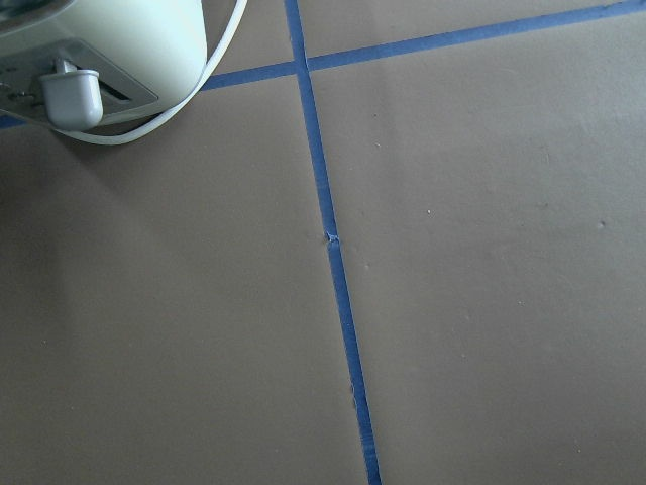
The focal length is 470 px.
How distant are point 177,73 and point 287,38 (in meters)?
0.101

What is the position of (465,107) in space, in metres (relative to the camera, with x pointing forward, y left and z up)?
(0.358, -0.108, 0.105)

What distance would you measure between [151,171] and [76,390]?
0.599ft

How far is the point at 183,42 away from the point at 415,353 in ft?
0.890

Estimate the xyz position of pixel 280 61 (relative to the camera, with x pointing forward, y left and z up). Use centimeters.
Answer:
(35.9, 3.3, 14.1)

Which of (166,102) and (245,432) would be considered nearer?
(166,102)

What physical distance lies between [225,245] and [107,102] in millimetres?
128

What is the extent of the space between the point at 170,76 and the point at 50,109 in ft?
0.286

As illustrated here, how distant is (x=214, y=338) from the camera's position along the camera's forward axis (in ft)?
1.202

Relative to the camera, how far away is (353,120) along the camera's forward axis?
1.180ft

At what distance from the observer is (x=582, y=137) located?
14.07 inches

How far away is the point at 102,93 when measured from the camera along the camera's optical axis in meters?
0.275

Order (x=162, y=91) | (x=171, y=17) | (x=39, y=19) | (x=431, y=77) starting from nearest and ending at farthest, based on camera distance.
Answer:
(x=39, y=19), (x=171, y=17), (x=162, y=91), (x=431, y=77)

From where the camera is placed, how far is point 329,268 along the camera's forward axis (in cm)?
36.3

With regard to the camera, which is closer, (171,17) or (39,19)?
(39,19)

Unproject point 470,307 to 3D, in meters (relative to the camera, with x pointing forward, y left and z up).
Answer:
(0.363, -0.114, -0.048)

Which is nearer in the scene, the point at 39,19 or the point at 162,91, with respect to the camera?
the point at 39,19

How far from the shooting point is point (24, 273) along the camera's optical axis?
0.367 meters

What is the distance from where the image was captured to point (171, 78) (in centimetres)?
29.6

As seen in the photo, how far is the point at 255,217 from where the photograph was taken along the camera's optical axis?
14.29 inches

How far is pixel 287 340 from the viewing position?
36.6 cm

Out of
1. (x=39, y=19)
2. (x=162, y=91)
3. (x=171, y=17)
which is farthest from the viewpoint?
(x=162, y=91)

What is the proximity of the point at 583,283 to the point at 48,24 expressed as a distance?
14.81 inches
